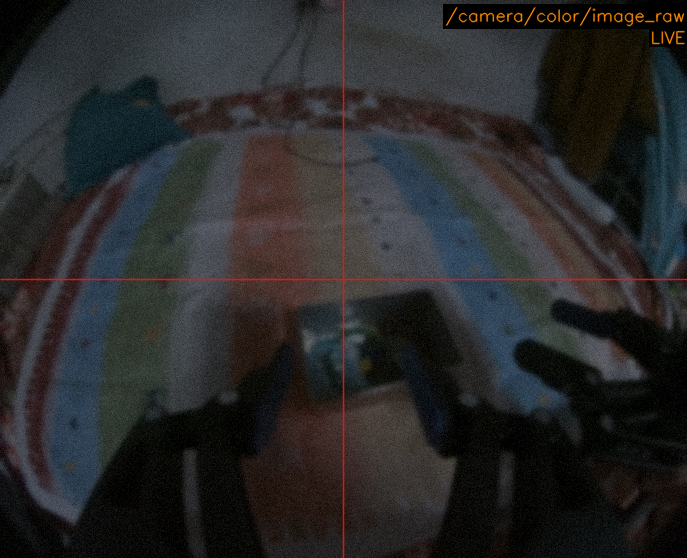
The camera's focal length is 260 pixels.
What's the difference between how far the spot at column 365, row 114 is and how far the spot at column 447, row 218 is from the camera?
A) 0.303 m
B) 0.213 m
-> A)
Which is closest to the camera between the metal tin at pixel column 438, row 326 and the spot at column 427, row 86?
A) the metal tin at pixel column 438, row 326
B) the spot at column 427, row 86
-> A)
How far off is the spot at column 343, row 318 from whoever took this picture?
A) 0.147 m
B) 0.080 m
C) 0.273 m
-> C)
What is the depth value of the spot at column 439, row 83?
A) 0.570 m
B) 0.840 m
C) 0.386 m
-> B)
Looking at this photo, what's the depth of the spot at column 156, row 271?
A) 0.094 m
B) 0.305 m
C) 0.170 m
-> B)
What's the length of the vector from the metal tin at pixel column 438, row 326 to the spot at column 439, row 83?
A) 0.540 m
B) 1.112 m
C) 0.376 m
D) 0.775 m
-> B)
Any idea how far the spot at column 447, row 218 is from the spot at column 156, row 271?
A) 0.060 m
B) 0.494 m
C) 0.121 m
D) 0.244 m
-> B)
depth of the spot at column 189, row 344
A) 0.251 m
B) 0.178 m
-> A)
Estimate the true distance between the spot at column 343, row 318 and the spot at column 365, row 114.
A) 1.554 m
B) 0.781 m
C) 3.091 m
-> B)
